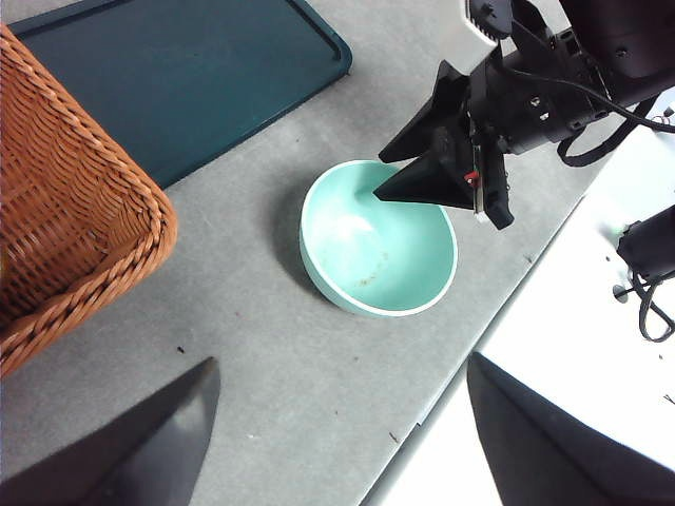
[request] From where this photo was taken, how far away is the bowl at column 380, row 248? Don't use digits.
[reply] forty centimetres
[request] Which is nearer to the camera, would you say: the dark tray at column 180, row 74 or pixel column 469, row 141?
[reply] pixel column 469, row 141
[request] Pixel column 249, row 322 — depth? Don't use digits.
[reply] thirty-four centimetres
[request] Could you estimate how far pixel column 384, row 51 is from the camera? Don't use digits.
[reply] fifty centimetres
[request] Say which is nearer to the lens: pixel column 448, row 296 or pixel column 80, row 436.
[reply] pixel column 80, row 436
